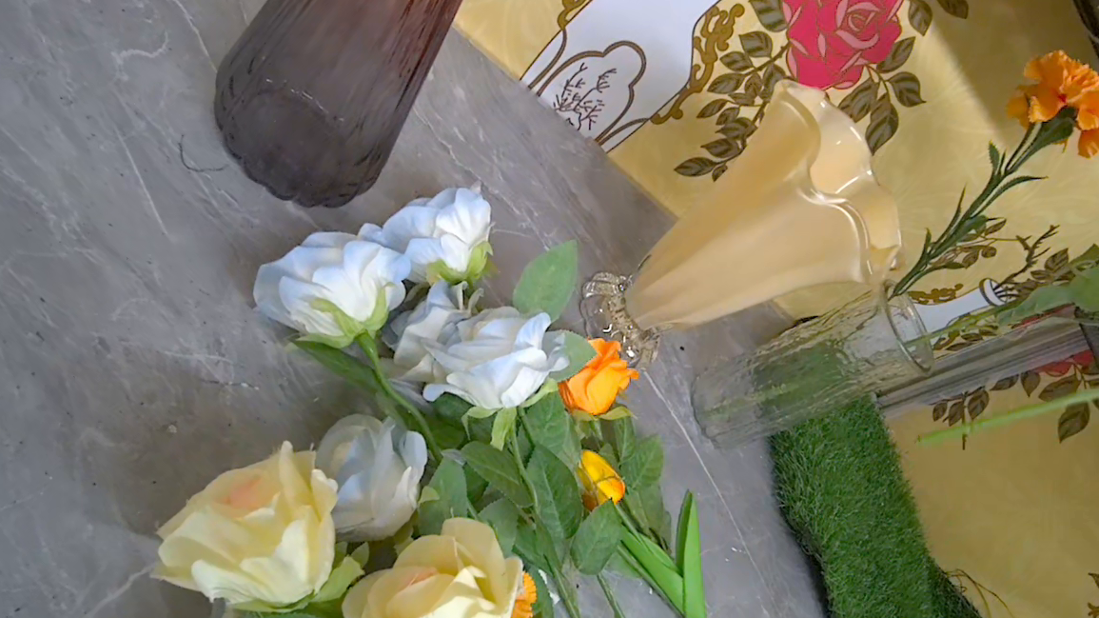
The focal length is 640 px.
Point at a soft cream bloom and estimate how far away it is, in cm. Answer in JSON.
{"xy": [249, 540], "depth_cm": 24.0}
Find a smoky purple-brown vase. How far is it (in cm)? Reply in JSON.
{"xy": [319, 80], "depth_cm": 34.0}
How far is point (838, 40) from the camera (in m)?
0.594
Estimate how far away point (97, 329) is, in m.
0.307
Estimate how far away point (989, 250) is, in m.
0.786
